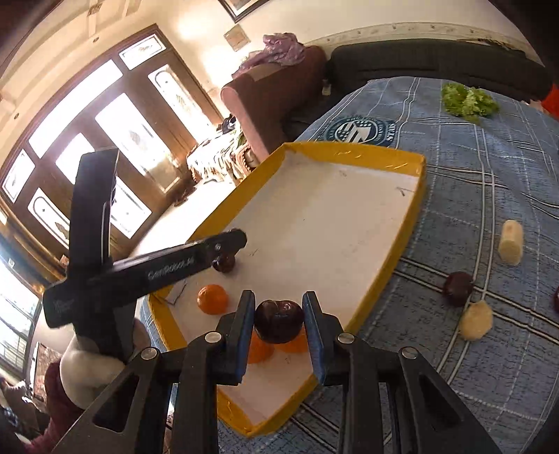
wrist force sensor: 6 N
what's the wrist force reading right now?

The wrist force sensor reads 6 N.

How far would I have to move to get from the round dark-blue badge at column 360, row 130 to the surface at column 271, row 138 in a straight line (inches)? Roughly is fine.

43

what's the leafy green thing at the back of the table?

It looks like a bunch of lettuce.

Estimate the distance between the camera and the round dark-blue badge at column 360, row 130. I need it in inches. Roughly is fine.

13

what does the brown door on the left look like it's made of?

It looks like wood with glass panes.

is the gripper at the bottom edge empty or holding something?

holding something

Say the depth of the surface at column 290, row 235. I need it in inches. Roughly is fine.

10

